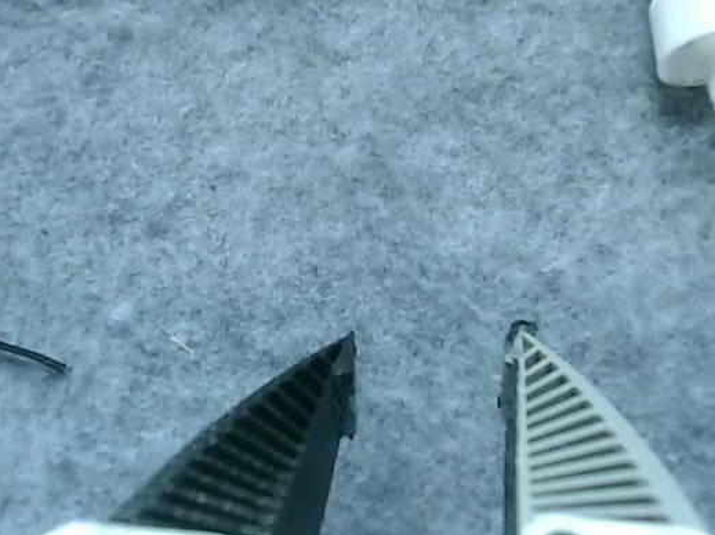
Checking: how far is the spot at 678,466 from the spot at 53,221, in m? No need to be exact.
From the spot at 678,466 to the spot at 53,221 it is 0.15 m.
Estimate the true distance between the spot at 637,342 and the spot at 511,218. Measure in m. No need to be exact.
A string stretched from the spot at 637,342 to the spot at 511,218 would measure 0.04 m.
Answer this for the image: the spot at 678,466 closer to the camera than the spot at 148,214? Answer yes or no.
yes
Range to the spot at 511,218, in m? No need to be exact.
Seen from the camera, the spot at 511,218 lies at a depth of 0.14 m.
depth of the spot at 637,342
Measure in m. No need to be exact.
The estimated depth of the spot at 637,342 from the camera is 0.13 m.
